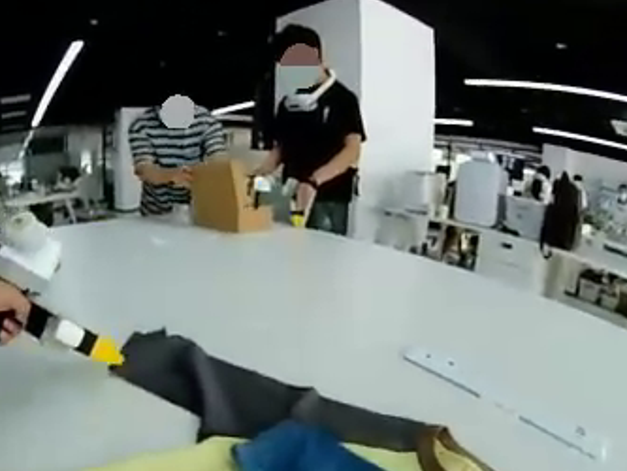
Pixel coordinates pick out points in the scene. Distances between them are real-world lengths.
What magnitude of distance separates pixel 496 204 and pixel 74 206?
198.41 inches

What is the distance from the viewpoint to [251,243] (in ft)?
3.834

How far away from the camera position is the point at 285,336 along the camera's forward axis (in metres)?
0.539

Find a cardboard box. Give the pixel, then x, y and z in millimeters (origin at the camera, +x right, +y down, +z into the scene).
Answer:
(228, 189), at (-274, -157, 1300)

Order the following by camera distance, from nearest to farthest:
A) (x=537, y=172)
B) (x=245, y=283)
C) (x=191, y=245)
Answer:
(x=245, y=283) → (x=191, y=245) → (x=537, y=172)

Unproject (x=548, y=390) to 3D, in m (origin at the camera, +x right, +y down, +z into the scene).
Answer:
(0.325, 0.182, 0.439)

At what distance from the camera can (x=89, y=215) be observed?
4.845 m

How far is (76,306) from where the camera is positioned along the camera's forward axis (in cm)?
58.5

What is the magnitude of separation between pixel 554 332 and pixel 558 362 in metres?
0.155

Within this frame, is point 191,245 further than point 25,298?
Yes

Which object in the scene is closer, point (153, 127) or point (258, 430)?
point (258, 430)

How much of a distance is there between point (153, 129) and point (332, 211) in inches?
32.38

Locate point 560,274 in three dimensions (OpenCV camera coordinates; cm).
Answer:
(180.7, 16.9, 250.9)

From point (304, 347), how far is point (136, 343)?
0.219 metres

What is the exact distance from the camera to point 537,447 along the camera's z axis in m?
0.324

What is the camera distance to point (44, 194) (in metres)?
4.440

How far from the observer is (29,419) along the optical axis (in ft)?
0.918

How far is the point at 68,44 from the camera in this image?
344.4 centimetres
